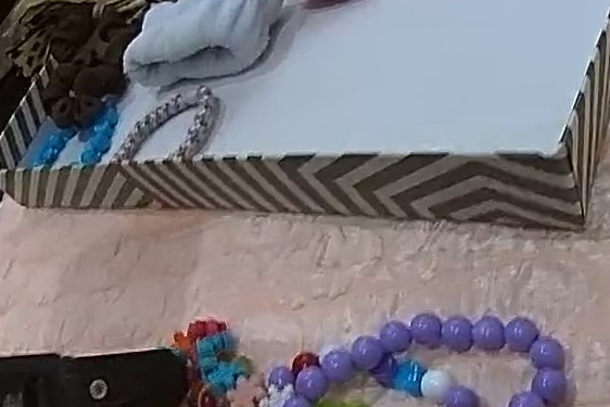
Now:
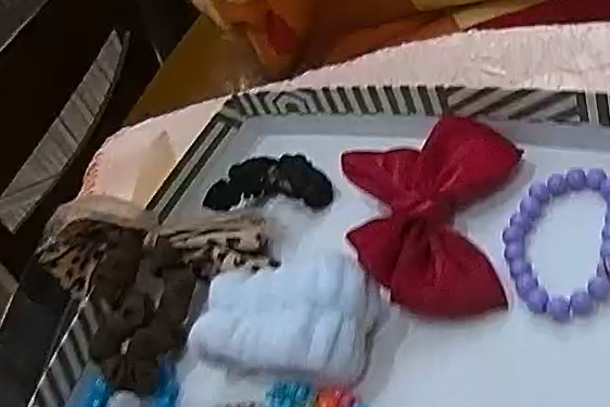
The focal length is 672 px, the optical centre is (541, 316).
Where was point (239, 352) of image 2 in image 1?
[162, 49]
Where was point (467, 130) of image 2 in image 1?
out of view
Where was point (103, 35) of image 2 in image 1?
out of view
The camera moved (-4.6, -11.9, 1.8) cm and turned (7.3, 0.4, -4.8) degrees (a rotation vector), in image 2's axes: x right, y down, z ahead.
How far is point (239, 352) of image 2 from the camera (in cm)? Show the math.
Match in image 1: (162, 49)
Lens distortion: too large to triangulate
Estimated depth ≈ 25.1 cm
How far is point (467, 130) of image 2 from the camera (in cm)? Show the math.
Match in image 1: out of view, so can't triangulate
Estimated depth ≈ 30.8 cm
